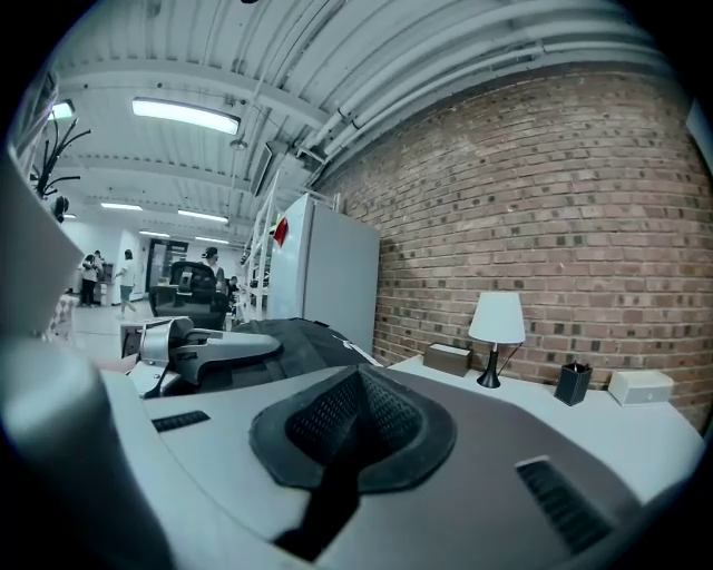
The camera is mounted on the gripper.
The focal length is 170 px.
Input: the depth at point column 338, row 189?
Output: approximately 1.76 metres
Input: the depth at point column 329, row 159?
Output: approximately 1.64 metres
Input: the depth at point column 262, row 182?
Output: approximately 2.20 metres
Input: the depth at point column 282, row 235?
Output: approximately 0.88 metres
Input: the depth at point column 377, row 227?
Output: approximately 1.24 metres
Input: the depth at point column 349, row 217?
Output: approximately 0.93 metres
Input: How far is point column 349, row 217 from point column 329, row 159?
Output: approximately 1.28 metres
